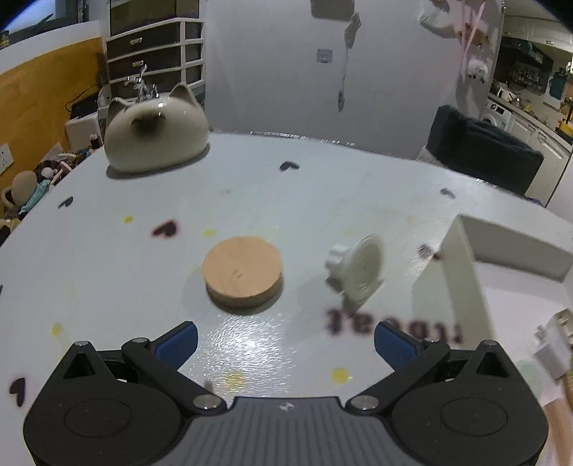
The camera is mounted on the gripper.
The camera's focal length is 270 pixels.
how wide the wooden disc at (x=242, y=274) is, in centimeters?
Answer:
6.4
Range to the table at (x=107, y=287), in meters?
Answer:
0.211
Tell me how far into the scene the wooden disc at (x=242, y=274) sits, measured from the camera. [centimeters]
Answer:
21.2
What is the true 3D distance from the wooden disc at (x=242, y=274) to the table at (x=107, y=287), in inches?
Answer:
5.3
